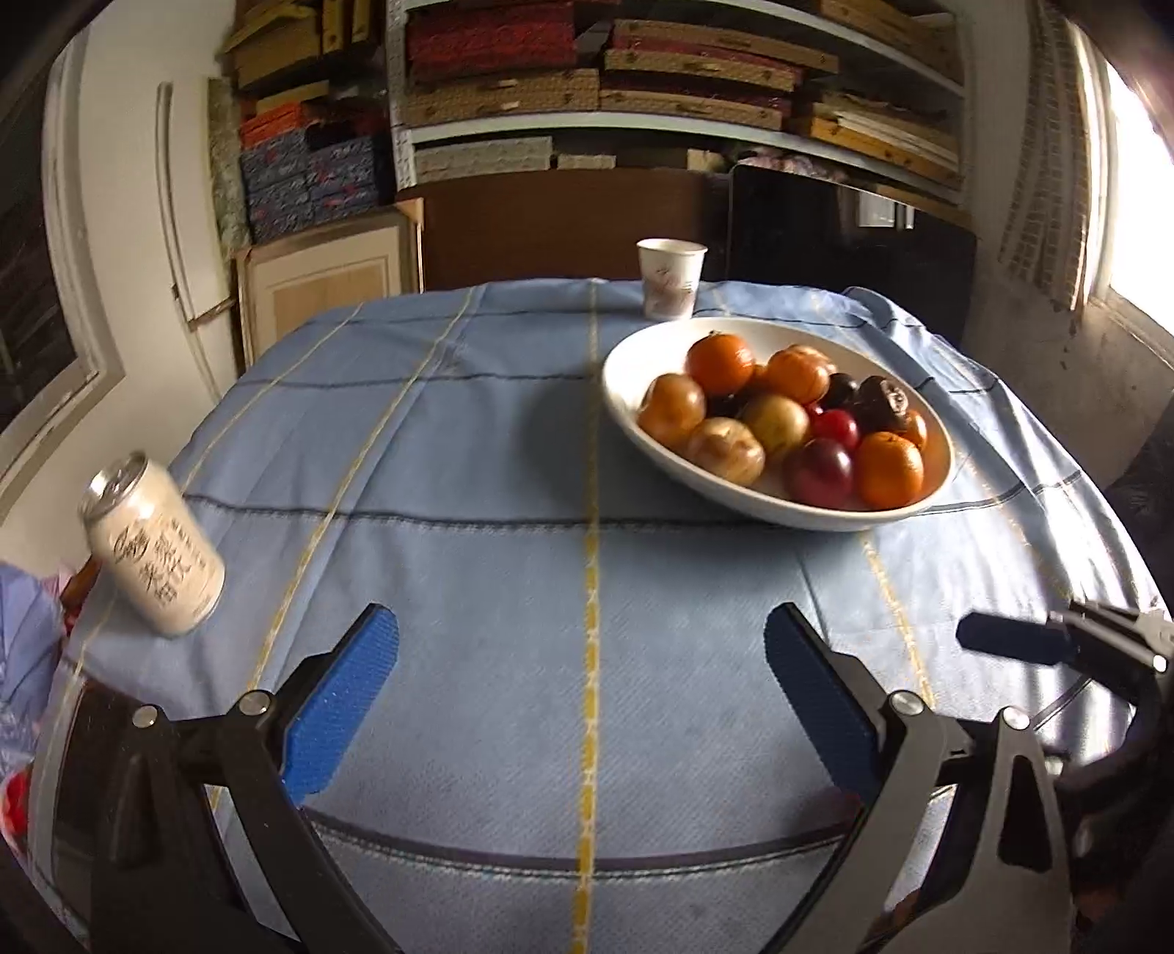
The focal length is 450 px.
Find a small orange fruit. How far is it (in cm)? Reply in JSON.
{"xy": [719, 362], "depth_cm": 25.0}
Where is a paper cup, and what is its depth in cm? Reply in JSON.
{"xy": [670, 263], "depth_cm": 41.3}
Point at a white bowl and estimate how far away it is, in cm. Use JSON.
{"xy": [650, 352], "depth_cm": 33.9}
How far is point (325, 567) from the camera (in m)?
0.21
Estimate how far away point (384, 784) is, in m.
0.13
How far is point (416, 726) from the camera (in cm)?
15.3
